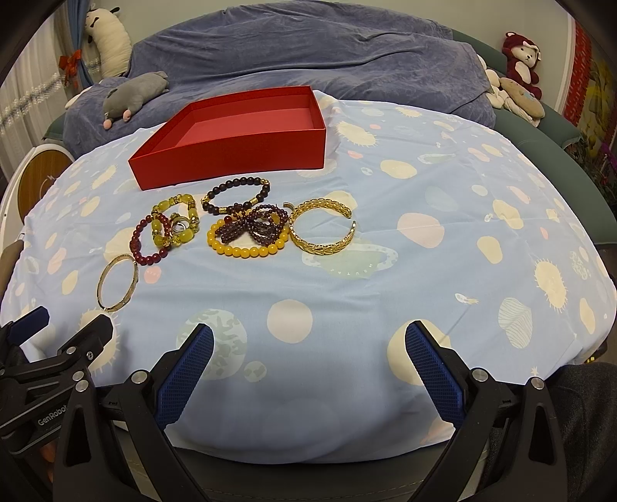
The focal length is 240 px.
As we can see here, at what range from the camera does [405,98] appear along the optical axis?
76.7 centimetres

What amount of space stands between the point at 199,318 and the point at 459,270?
20.5cm

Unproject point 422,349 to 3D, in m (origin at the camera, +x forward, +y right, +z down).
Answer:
(0.091, 0.050, 0.039)

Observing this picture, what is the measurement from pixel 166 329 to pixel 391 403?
15.8 centimetres

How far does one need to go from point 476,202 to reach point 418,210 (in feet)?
0.31

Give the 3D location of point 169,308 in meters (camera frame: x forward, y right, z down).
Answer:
(0.155, -0.106, 0.037)

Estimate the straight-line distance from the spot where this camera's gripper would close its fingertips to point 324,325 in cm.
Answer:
2.2

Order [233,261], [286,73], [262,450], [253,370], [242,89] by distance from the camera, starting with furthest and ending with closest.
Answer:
1. [286,73]
2. [242,89]
3. [233,261]
4. [253,370]
5. [262,450]

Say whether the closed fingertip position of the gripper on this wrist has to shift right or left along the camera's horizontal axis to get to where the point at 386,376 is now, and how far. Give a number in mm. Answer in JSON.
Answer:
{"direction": "right", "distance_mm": 45}

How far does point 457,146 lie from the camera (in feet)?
1.05

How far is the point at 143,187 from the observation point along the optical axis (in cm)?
24.5

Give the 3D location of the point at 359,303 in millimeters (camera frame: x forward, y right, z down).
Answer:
(158, 34, 29)

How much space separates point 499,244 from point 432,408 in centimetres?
17.9

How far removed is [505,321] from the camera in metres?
0.14

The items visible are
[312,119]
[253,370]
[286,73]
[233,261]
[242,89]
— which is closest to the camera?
[253,370]

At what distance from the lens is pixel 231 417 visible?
0.11 metres

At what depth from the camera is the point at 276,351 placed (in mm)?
139

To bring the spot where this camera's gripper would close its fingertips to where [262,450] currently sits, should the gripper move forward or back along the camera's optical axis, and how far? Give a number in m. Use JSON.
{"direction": "back", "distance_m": 0.029}

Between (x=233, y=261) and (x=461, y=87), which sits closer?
(x=233, y=261)

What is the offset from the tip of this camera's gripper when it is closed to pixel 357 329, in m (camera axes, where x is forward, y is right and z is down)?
(0.018, 0.030, 0.008)

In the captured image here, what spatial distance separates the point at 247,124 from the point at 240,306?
330 millimetres

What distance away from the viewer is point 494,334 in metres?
0.14

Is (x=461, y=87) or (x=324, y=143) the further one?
(x=461, y=87)

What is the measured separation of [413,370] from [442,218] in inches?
6.03

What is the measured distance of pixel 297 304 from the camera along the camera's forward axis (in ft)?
0.52

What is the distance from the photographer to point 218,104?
36.6 cm
